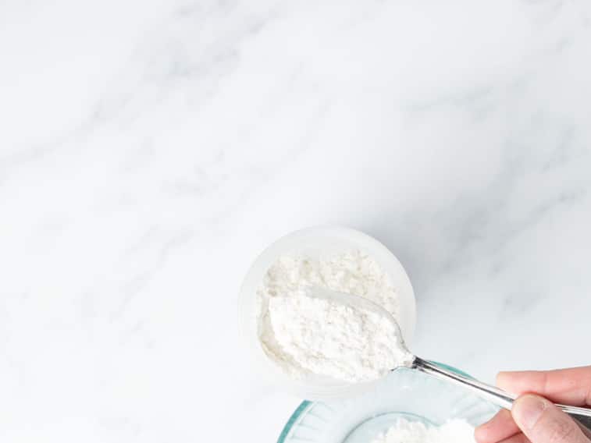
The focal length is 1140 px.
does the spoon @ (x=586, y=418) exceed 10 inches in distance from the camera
yep

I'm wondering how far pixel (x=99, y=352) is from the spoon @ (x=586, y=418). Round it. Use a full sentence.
The spoon @ (x=586, y=418) and pixel (x=99, y=352) are 12 inches apart.

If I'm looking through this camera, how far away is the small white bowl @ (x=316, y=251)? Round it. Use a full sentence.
The range from the camera to the small white bowl @ (x=316, y=251) is 26 inches.

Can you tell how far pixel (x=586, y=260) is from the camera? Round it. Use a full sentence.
Pixel (x=586, y=260) has a depth from the camera of 28 inches.

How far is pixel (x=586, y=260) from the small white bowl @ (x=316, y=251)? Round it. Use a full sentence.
As the crow flies, pixel (x=586, y=260) to the small white bowl @ (x=316, y=251) is 7 inches.

